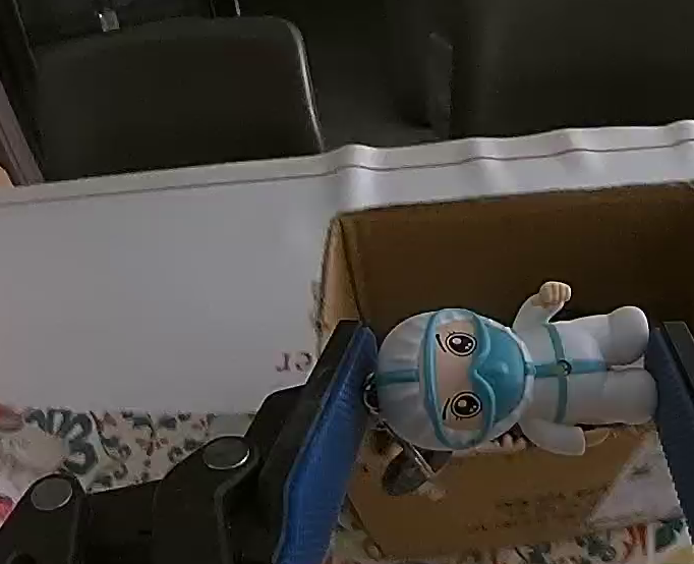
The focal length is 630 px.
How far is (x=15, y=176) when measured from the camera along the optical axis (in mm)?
1787

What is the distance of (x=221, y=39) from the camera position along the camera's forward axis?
25.50 inches

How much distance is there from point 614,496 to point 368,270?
18.8 centimetres

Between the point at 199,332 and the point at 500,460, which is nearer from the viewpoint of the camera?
the point at 500,460

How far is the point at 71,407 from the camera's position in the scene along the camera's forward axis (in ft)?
1.569

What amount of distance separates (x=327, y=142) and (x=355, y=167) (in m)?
1.312

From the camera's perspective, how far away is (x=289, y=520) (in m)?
0.079

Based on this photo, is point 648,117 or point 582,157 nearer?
point 582,157

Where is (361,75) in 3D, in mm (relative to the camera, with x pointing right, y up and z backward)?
(37, 719, -2128)

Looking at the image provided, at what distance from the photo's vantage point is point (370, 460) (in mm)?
249

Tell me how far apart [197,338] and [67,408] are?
0.131 m

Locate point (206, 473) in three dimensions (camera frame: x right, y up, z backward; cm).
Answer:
(-2.1, -2.7, -8.4)

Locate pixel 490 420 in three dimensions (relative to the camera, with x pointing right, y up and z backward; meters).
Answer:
(0.023, -0.024, -0.103)

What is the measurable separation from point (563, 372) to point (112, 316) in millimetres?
502

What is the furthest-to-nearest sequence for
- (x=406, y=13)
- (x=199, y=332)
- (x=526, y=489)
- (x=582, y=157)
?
(x=406, y=13), (x=582, y=157), (x=199, y=332), (x=526, y=489)

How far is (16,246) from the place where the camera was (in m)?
0.628

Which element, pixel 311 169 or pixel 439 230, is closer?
pixel 439 230

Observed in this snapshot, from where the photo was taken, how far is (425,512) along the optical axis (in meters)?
0.291

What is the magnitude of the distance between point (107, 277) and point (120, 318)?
0.058m

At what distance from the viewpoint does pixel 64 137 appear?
2.383ft

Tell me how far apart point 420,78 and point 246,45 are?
1208mm

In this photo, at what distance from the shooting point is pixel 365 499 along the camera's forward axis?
0.914ft

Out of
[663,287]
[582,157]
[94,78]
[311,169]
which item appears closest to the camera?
[663,287]
